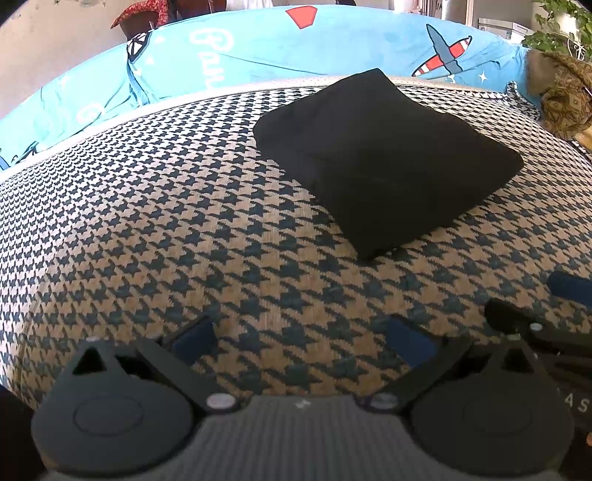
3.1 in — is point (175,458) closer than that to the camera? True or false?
True.
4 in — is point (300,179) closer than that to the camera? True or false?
False.
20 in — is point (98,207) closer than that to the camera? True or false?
True.
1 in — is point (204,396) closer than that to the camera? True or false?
False.
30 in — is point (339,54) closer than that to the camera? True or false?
True.
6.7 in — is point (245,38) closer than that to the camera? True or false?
False.
